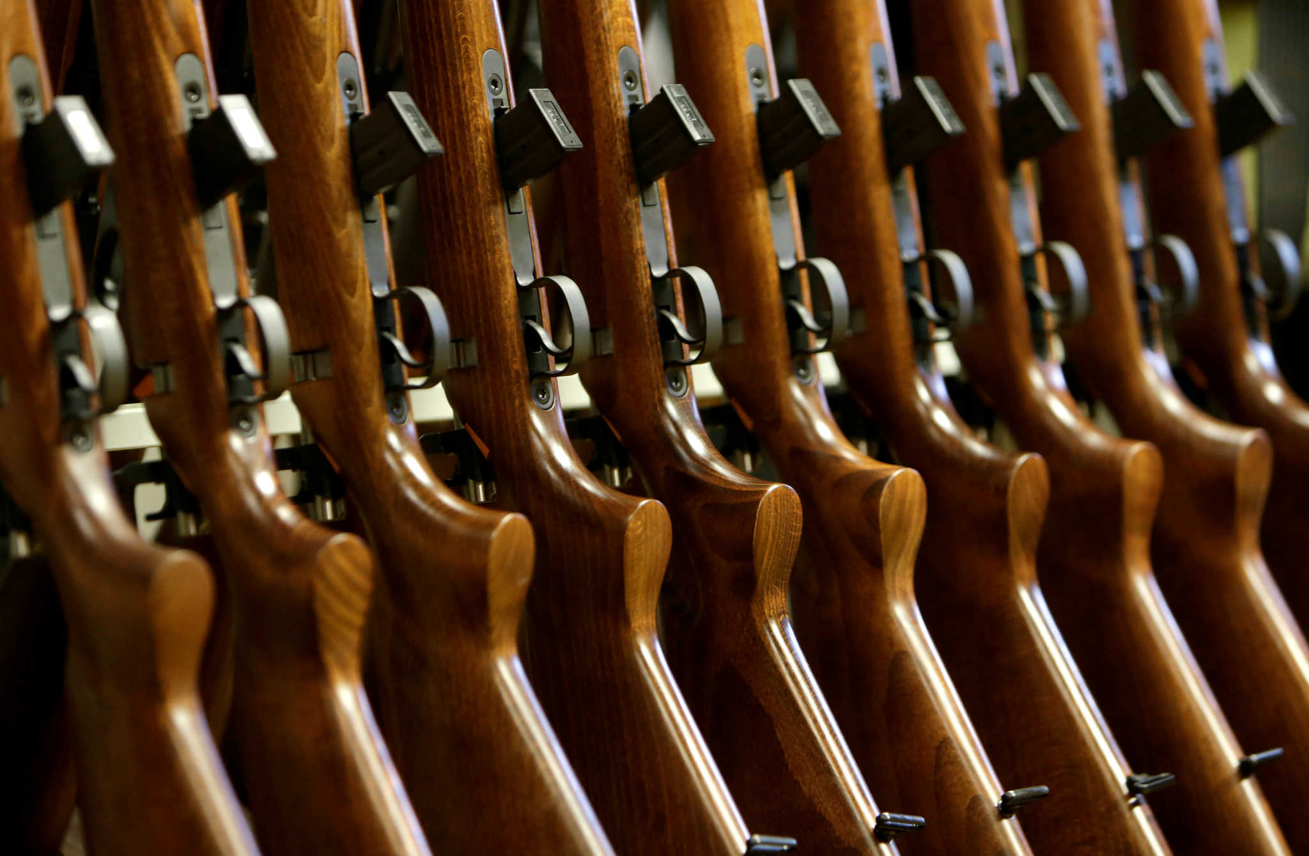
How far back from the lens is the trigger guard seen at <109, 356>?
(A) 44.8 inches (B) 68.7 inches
A
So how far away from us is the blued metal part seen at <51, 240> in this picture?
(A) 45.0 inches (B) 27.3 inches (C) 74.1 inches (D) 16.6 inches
A
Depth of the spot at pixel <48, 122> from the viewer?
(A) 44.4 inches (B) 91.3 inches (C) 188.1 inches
A
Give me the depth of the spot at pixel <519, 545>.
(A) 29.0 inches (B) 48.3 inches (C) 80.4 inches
B
